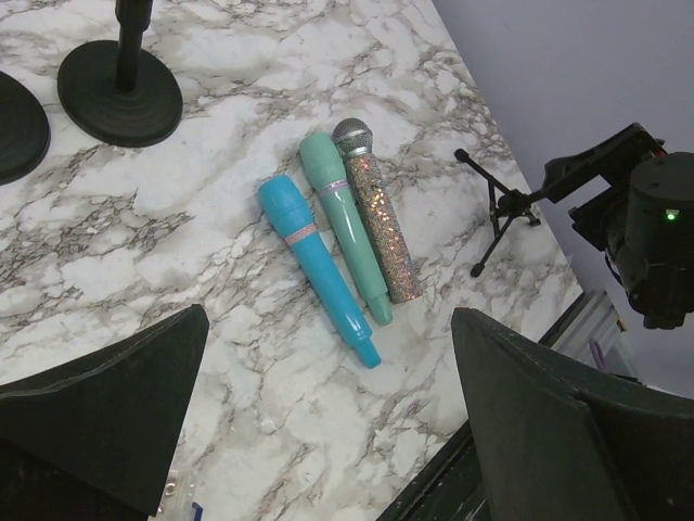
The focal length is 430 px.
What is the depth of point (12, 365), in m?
0.33
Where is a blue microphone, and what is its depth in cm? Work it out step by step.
Position in the image: (290, 216)
Edge pixels: (269, 181), (380, 362)
Size in pixels = sqrt((380 - 269)**2 + (362 - 181)**2) = 212 px
Real size ~ 23.4 cm
Distance = focal length * real size / size in pixels = 430 * 23.4 / 212 = 47.5 cm
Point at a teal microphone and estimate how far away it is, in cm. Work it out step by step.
Position in the image: (323, 167)
Edge pixels: (309, 136), (392, 318)
Size in pixels = sqrt((392 - 309)**2 + (318 - 136)**2) = 200 px
Real size ~ 23.3 cm
Distance = focal length * real size / size in pixels = 430 * 23.3 / 200 = 50.1 cm
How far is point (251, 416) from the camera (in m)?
0.41
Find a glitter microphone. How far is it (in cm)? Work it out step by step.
Position in the image: (352, 138)
Edge pixels: (346, 120), (411, 298)
Size in pixels = sqrt((411 - 346)**2 + (298 - 120)**2) = 189 px
Real size ~ 22.8 cm
Distance = focal length * real size / size in pixels = 430 * 22.8 / 189 = 51.9 cm
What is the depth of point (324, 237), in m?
0.51
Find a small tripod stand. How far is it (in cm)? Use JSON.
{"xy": [514, 205], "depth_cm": 61.4}
